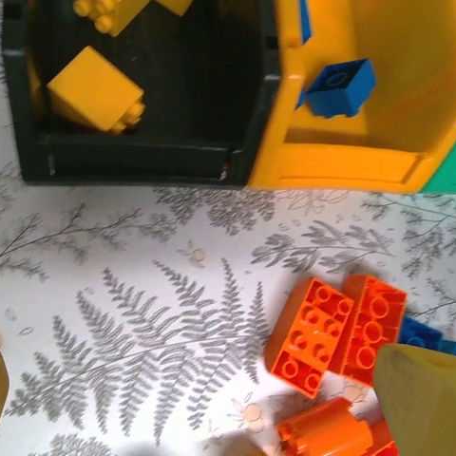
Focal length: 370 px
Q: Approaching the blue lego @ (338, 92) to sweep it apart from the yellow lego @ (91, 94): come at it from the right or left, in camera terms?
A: left
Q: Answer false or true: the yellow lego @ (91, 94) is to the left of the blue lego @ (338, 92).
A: true
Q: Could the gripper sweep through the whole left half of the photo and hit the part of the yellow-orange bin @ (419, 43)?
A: no
